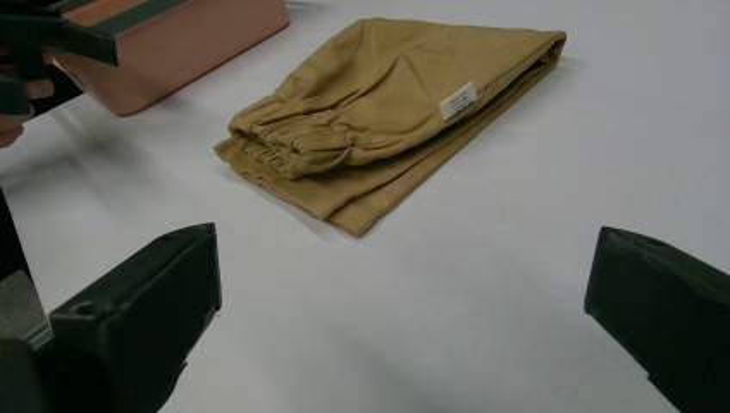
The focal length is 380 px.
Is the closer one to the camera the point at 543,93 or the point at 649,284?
the point at 649,284

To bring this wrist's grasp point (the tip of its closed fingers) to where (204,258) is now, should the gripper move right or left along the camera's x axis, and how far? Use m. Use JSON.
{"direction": "left", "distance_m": 0.040}

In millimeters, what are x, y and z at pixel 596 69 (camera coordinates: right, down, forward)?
(168, -99, 269)

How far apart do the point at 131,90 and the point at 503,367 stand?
42.1 cm

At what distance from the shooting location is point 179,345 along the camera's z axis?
67 millimetres

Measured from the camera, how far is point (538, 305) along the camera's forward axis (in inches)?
6.33

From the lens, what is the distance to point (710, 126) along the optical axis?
207mm

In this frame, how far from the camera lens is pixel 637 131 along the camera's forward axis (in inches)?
8.56

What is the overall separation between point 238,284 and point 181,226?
7.8 centimetres

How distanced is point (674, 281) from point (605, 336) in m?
0.094

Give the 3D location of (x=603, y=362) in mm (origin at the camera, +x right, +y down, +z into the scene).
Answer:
(90, 59, 140)

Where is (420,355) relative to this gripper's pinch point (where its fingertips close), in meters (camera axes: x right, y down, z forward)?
(0.015, 0.057, 0.046)

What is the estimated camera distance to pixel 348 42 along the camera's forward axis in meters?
0.321

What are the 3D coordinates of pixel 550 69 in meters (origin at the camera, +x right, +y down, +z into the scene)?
(0.139, -0.103, 0.279)

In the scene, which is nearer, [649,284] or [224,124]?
[649,284]

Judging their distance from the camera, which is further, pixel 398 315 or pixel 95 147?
pixel 95 147

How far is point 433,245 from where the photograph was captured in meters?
0.196

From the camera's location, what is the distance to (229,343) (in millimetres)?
184

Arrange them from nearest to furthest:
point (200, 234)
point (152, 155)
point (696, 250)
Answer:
point (200, 234)
point (696, 250)
point (152, 155)

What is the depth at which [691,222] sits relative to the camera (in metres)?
0.171

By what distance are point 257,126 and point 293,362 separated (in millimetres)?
146

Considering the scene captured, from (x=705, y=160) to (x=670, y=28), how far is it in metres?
0.154

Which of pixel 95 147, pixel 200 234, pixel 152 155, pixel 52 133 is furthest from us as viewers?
pixel 52 133

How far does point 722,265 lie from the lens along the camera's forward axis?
0.154 meters

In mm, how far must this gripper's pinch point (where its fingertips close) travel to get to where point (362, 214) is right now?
103

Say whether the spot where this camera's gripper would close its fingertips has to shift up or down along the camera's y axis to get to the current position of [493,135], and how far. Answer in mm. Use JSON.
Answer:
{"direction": "up", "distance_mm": 53}
